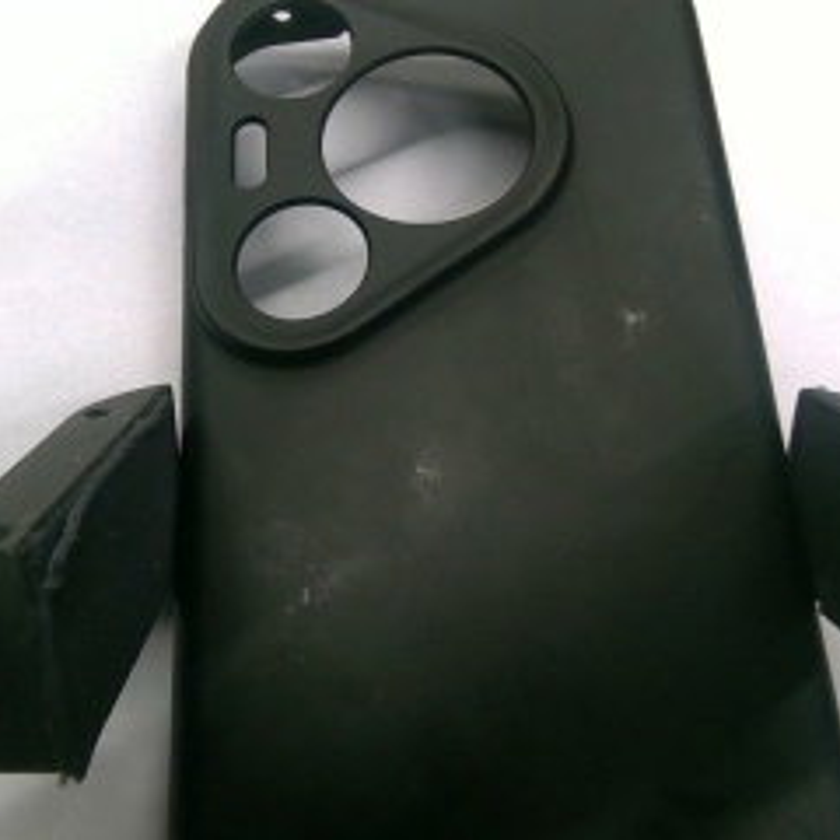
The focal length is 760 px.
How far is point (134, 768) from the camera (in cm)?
8.5
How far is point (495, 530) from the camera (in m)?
0.088
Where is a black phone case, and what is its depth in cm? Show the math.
Location: (502, 656)
Opposite edges: (187, 420), (775, 420)
Apparent size = 775 − 187 = 588 px
Actual size ≈ 7.1 cm
Depth = focal length × actual size / apparent size = 760 × 7.1 / 588 = 9.2 cm
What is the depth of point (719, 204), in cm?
9.7
